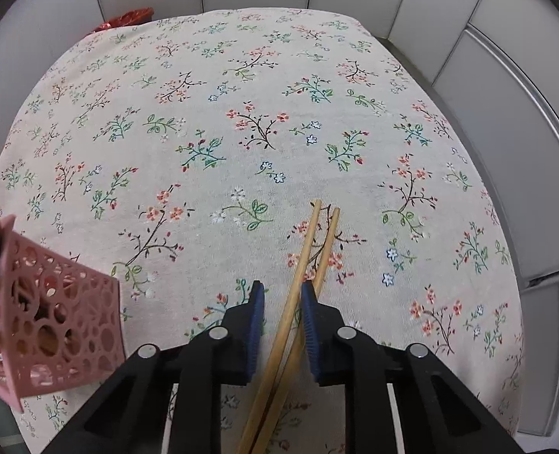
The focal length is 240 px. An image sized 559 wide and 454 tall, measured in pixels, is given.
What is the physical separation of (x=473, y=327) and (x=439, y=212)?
0.335 ft

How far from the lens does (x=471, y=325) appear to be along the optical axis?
5.08 inches

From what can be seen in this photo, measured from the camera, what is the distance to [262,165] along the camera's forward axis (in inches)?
6.71

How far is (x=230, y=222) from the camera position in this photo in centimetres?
15.4

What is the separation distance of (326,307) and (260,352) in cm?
5.6

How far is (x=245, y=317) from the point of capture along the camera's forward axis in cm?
9.1

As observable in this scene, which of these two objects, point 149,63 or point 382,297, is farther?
point 149,63

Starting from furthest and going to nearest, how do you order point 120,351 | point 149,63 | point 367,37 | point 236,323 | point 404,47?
point 404,47 > point 367,37 > point 149,63 > point 120,351 > point 236,323

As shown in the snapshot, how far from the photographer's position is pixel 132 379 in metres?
0.05

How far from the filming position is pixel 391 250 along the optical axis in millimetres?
151

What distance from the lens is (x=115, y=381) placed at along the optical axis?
1.89 inches

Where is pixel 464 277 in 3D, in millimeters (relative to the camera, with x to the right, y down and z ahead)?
(149, 40, 143)

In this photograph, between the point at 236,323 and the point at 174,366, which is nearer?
the point at 174,366

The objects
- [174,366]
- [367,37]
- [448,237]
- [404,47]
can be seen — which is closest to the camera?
[174,366]

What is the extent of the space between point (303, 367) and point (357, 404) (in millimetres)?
84

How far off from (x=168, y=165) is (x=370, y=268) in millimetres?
167

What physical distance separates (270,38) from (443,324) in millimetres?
369

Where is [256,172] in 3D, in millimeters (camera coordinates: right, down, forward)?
(-17, -40, 168)

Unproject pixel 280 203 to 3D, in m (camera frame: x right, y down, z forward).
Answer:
(0.000, -0.016, 0.160)

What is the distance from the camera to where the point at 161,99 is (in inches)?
7.60

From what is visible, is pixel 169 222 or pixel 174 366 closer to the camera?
pixel 174 366

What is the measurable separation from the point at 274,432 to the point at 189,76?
0.33 metres

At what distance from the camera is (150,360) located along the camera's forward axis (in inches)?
2.38
